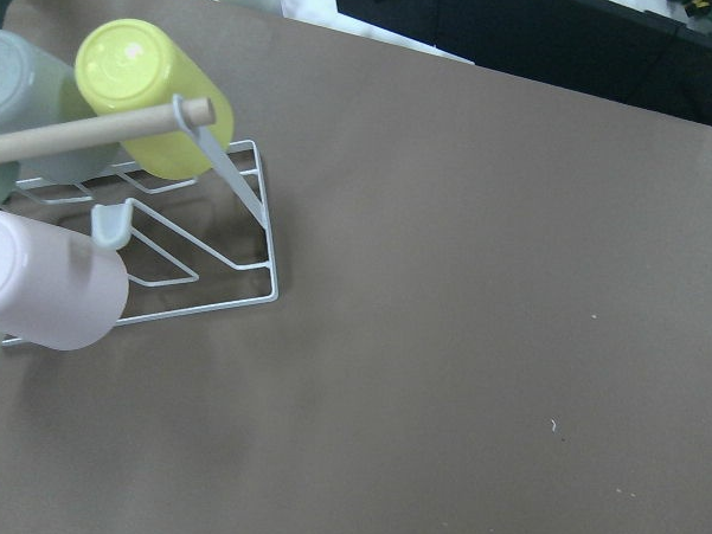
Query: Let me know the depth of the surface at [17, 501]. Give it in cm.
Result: approximately 40.6 centimetres
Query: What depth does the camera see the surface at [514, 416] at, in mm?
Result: approximately 397 millimetres
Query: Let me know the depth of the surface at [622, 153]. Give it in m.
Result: approximately 0.438 metres
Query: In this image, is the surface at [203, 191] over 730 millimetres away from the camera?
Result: no
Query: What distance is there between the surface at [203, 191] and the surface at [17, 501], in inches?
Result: approximately 10.7 inches
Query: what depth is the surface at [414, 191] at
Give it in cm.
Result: approximately 44.2 centimetres
